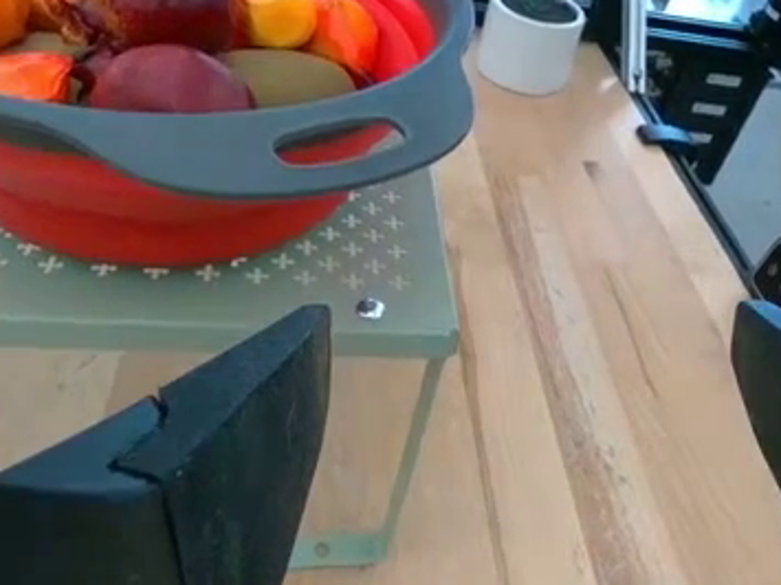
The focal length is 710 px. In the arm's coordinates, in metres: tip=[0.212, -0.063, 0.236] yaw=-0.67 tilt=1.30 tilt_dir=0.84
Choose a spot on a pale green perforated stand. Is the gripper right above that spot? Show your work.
Pale green perforated stand: pixel (196, 280)
Going straight down, the gripper lands: below the picture
Offset right in the picture ≈ -0.078 m
Offset up in the picture ≈ 0.095 m
Picture right, in the arm's axes = (cos(yaw), sin(yaw)) = (cos(-0.67), sin(-0.67)) = (0.784, -0.621)
Picture up, in the arm's axes = (-sin(yaw), cos(yaw)) = (0.621, 0.784)
Move = offset right * picture right + offset up * picture up = -0.078 * (0.784, -0.621) + 0.095 * (0.621, 0.784) = (-0.002, 0.123) m
Goal = tip + move = (0.212, -0.063) + (-0.002, 0.123) = (0.210, 0.060) m
Distance to move = sqrt((-0.002)^2 + 0.123^2) = 0.123 m
Lined up (within 0.02 m)? 0.123 >= 0.02, so no
